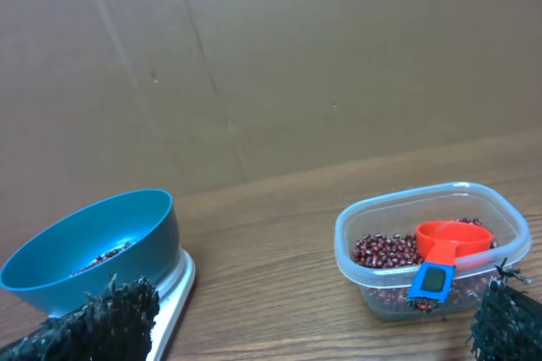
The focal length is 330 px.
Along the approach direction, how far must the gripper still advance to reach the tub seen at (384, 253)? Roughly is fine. 8 in
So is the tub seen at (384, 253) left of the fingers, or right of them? Right
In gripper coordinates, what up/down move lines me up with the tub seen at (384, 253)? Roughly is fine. 5 in down
